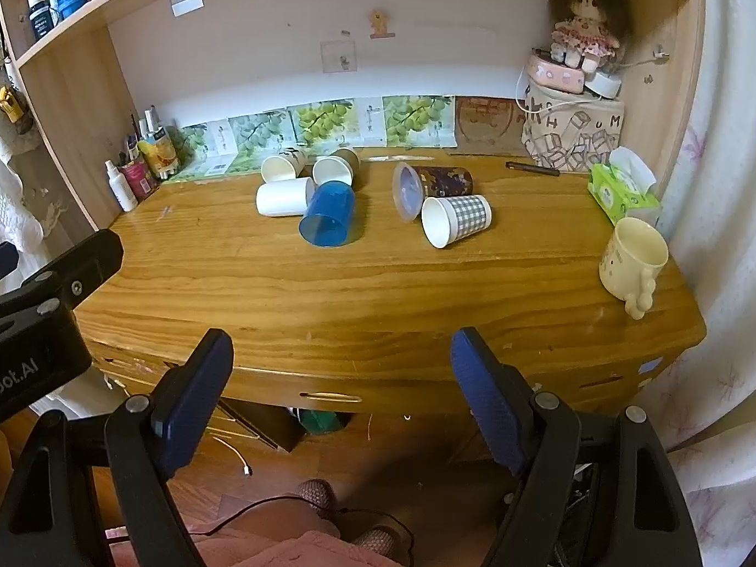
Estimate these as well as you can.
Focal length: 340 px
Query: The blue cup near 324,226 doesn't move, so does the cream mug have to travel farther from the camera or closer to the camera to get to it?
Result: Farther.
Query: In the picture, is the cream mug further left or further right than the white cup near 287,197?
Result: Right.
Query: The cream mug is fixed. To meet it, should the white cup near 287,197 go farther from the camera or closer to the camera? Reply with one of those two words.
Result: Closer.
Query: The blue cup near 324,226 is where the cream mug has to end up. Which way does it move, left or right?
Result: Left.
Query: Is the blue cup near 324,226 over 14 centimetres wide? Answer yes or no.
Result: No.
